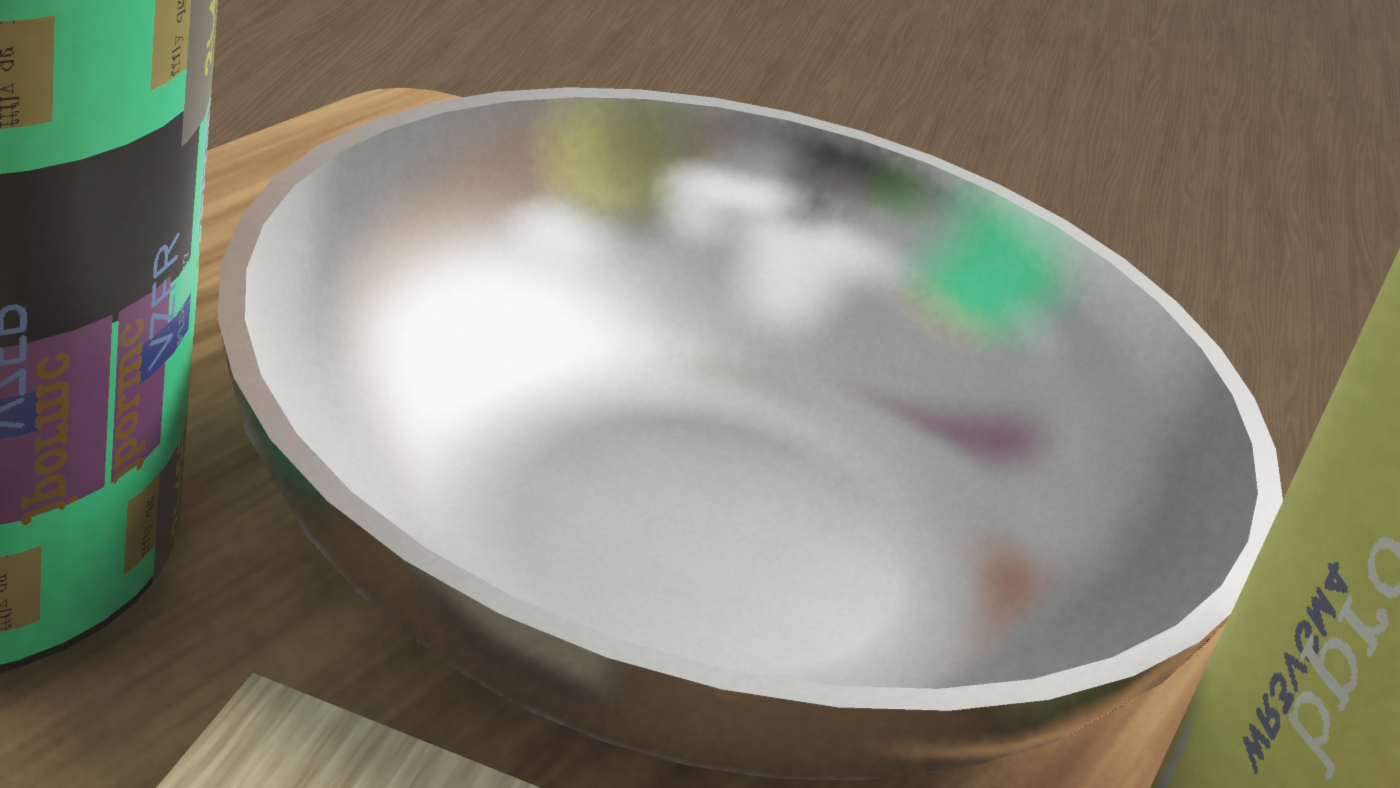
(1) How do point (474, 284) and point (51, 509) compare, which is closer to the camera?
Solution: Point (51, 509) is nearer the lens.
(2) At what distance from the camera does the bowl near (740, 429) appear in cm?
Solution: 28.0 centimetres or so.
(3) What's the depth of point (1124, 247) in this frame in cm?
Solution: Point (1124, 247) sits about 202.8 centimetres away.
(4) Is the distance from the camera to point (65, 587) smaller than the distance from the camera to point (677, 447)?
Solution: yes
(5) Report the depth value at point (453, 764). I need it in cm.
Solution: Roughly 19.7 centimetres.
(6) Would point (1058, 585) be more than 17 centimetres from the camera in this shot?
Solution: yes
(7) what's the real distance point (453, 764) to the bowl near (740, 429)
I need it in cm.
Solution: approx 9.4 centimetres
